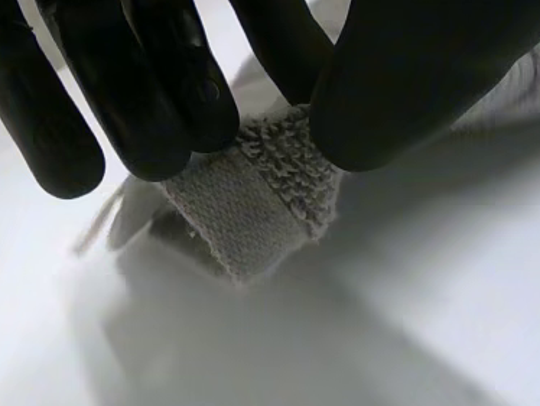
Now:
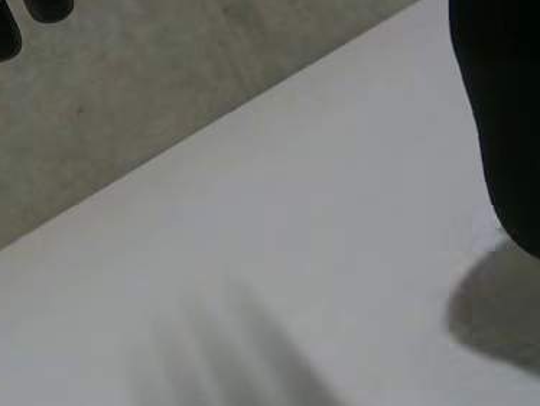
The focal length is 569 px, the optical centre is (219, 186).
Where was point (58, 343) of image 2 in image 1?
hidden
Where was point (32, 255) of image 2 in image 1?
hidden
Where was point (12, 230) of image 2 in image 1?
out of view
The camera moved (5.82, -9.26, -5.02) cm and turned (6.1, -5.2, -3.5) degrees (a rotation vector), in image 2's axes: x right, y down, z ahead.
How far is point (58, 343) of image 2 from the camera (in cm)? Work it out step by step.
In image 1: hidden, so can't triangulate
Depth by eye ≈ 43.1 cm
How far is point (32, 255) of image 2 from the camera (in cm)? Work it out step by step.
In image 1: hidden, so can't triangulate
Depth by eye ≈ 63.7 cm
